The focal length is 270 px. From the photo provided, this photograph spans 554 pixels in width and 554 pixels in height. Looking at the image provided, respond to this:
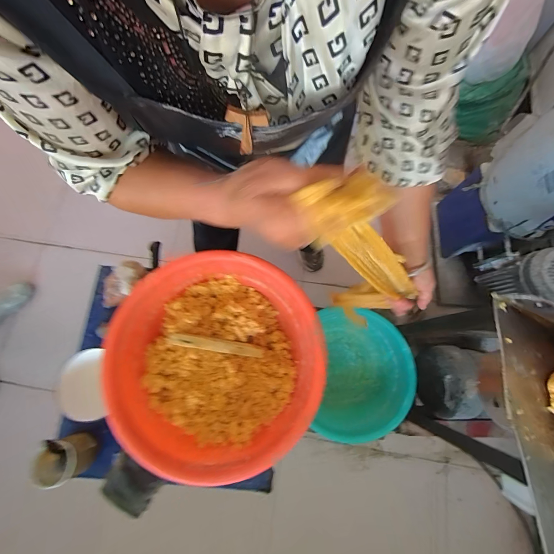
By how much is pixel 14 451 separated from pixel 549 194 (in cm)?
242.0

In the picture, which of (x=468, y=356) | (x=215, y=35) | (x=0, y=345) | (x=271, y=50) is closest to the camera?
(x=215, y=35)

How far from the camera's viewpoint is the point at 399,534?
1.020 metres

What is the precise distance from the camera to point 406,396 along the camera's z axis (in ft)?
3.129

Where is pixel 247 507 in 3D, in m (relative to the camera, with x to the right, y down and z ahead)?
(-0.113, 0.880, 1.030)

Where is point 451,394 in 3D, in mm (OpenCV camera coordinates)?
(520, 351, 827)

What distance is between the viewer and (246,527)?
3.279 ft

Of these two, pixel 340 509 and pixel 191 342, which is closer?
pixel 191 342

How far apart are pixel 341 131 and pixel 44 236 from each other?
1.643 m

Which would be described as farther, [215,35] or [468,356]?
[468,356]

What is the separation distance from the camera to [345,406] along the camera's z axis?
1.043m

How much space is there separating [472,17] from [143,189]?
1.043 feet

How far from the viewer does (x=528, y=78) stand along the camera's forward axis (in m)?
1.286

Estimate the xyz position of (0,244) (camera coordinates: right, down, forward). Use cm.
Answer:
(-138.8, -16.4, 132.6)

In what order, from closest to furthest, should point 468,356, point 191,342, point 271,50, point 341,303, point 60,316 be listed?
point 271,50
point 191,342
point 341,303
point 468,356
point 60,316

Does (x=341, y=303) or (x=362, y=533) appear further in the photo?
(x=362, y=533)

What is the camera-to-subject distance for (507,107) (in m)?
1.339

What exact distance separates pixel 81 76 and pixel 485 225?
1155 mm

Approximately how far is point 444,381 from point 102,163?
3.250 ft

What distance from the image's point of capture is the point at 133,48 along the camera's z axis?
0.583ft

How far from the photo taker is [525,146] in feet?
2.610

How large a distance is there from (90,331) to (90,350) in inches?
2.01

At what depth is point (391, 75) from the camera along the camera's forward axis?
0.860ft
